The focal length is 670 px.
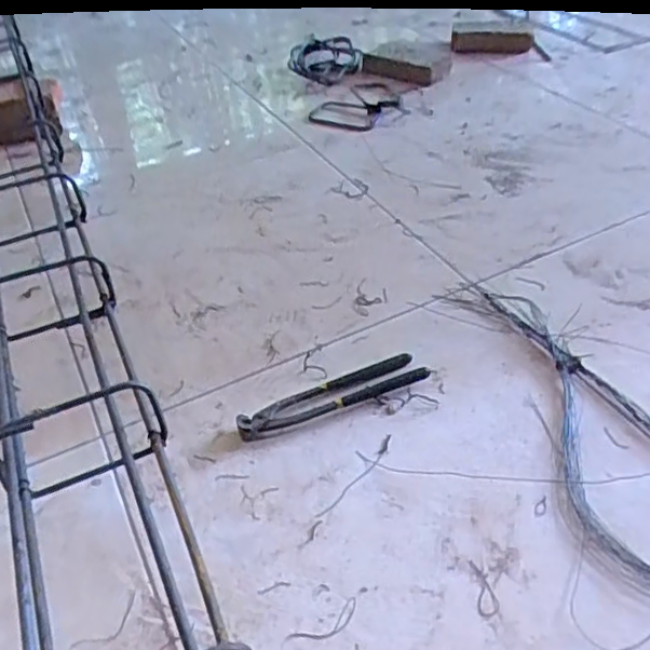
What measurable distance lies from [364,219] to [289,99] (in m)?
0.318

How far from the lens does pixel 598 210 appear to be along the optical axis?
1.021 m

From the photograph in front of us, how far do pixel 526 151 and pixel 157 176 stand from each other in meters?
0.618

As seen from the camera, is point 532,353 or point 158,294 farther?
point 158,294

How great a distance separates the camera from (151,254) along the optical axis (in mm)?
926

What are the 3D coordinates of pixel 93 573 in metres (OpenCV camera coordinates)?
(-0.213, 0.229, 0.617)

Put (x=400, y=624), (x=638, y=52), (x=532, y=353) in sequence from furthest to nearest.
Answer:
(x=638, y=52) > (x=532, y=353) > (x=400, y=624)

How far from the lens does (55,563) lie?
62.8cm

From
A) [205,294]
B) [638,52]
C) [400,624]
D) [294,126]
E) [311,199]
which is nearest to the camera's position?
[400,624]

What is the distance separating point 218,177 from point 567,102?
2.262 ft

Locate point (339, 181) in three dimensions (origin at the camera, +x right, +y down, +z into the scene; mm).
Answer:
(22, -220, 1032)

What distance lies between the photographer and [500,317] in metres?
0.842

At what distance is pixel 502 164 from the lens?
1.129 m

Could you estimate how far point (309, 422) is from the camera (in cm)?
72.2

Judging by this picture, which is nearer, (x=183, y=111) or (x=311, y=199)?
(x=311, y=199)

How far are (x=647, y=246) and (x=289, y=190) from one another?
51.8 cm

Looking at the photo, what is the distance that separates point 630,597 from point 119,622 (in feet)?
1.436

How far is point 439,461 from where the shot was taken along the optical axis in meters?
0.678

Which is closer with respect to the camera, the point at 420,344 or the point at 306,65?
the point at 420,344

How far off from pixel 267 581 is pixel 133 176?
0.660m

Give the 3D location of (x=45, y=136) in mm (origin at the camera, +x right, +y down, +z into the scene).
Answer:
(-402, -271, 966)

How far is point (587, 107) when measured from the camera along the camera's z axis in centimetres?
125.5

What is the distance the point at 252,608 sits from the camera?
1.912 feet
